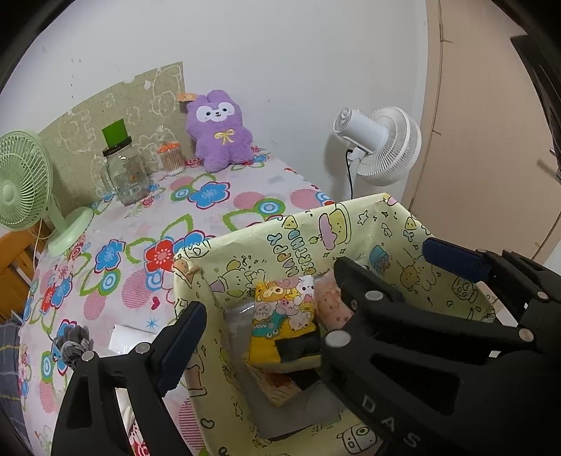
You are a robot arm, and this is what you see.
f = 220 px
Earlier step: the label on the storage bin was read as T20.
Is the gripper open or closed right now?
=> The gripper is open.
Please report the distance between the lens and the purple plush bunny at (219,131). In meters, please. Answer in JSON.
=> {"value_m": 0.407}
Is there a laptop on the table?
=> No, there is no laptop on the table.
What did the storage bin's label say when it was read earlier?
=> The storage bin's label said T20.
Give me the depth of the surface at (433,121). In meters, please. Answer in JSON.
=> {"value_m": 0.720}
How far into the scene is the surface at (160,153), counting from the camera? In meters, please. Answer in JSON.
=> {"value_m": 0.380}
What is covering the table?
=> A colorful floral tablecloth.
